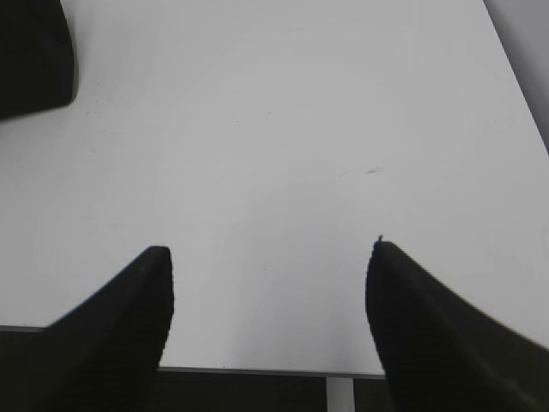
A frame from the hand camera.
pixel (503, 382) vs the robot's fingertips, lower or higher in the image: lower
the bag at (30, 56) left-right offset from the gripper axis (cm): 22.2 left
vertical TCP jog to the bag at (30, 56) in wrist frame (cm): 2.3 up
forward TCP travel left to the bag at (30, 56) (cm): 32.3
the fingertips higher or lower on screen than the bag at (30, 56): lower
